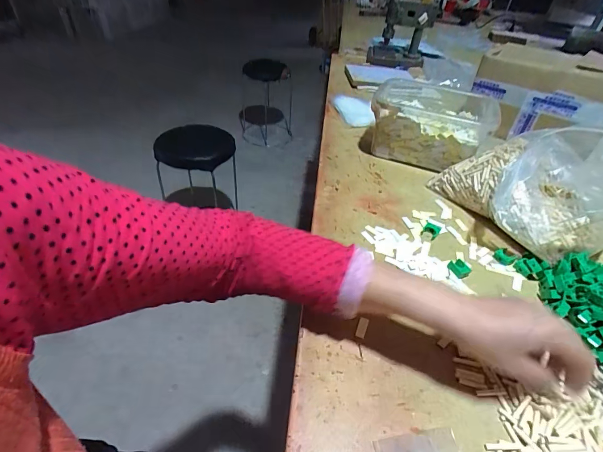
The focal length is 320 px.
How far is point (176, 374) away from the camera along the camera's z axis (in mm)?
1012

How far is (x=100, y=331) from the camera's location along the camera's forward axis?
1054 millimetres

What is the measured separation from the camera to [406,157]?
2.212 ft

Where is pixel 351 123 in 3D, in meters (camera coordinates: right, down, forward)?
(0.126, -0.260, 0.818)

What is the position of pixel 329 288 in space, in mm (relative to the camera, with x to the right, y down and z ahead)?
(28, 62, 323)

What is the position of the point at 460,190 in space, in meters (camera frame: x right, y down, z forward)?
(0.282, -0.064, 0.574)

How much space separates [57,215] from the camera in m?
0.19

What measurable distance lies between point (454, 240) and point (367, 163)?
24.1cm

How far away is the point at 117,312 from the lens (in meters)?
0.27

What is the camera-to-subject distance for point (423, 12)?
3.652 feet

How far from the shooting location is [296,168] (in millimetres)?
1797

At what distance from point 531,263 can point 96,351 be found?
115.0 centimetres

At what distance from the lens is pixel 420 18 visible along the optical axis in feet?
3.73

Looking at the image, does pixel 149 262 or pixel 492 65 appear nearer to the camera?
pixel 149 262

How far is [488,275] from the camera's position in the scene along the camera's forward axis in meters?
0.47

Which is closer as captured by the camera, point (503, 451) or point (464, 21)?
point (503, 451)

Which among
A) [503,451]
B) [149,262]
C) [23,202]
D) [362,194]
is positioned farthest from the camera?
[362,194]

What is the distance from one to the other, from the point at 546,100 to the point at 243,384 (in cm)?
110.3

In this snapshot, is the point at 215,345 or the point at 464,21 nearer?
the point at 215,345

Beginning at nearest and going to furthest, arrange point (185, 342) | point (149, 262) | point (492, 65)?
point (149, 262) < point (492, 65) < point (185, 342)

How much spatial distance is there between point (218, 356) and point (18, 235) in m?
1.00

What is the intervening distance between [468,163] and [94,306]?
59.7 cm

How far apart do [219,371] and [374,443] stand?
849 millimetres
